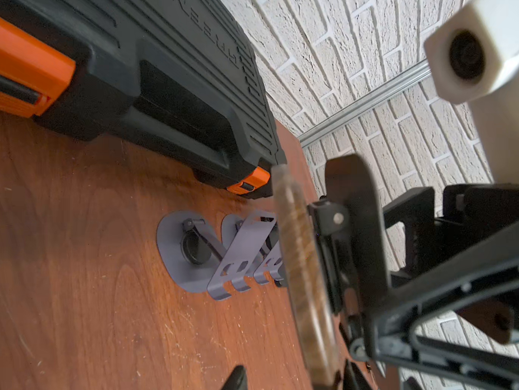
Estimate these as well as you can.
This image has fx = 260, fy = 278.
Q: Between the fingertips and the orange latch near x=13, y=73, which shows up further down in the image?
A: The fingertips
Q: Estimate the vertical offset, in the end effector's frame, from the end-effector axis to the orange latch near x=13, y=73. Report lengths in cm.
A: 9.5cm up
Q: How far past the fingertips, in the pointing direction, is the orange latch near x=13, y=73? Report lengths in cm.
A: 9.4cm
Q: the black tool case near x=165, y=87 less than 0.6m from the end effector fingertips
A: Yes
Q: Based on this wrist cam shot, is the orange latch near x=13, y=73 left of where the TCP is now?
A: Yes
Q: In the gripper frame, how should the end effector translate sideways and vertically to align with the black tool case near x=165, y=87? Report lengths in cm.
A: 11.5cm to the left and 8.9cm up
